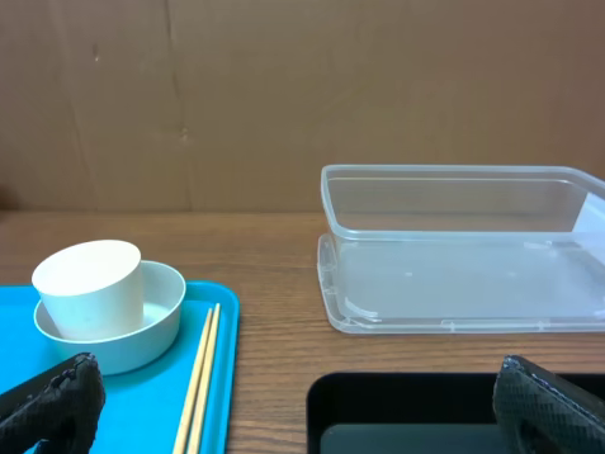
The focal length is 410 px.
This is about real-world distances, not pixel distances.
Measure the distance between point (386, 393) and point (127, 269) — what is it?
0.212 meters

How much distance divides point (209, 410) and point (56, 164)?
19.03 inches

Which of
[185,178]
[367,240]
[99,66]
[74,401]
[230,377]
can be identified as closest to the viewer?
[74,401]

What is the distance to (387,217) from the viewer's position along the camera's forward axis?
1.695 feet

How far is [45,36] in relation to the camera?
0.523 metres

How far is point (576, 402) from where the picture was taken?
2.77 inches

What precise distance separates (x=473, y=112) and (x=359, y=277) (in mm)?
349

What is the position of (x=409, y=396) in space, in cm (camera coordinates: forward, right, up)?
(28.2, 7.3, -11.6)

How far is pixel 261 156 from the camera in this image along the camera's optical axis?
60.4 cm

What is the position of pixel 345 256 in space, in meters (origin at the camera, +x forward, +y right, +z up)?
(0.360, 0.037, -0.026)

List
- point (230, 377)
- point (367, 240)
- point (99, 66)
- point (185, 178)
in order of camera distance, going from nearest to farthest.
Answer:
1. point (230, 377)
2. point (367, 240)
3. point (99, 66)
4. point (185, 178)

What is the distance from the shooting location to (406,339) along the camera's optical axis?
0.379m

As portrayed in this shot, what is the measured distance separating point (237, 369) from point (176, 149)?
0.367m

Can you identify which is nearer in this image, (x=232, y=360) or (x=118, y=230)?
(x=232, y=360)

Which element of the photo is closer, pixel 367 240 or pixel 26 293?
pixel 367 240

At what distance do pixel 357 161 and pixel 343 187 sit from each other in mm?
132

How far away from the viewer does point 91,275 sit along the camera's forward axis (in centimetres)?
31.5

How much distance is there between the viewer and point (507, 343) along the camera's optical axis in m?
0.375

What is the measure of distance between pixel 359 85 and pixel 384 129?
0.073 m

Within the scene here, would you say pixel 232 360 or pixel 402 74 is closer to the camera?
pixel 232 360

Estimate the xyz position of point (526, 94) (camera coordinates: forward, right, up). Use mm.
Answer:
(570, 311, 184)

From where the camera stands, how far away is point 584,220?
48.0cm

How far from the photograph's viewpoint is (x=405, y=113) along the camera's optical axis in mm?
578
